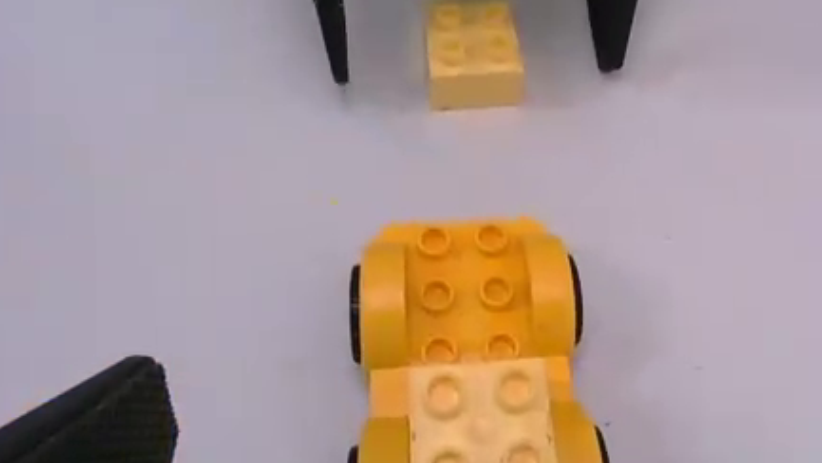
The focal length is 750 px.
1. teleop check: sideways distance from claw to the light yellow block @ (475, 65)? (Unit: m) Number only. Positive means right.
-0.017
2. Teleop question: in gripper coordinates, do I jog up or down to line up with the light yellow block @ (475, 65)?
down
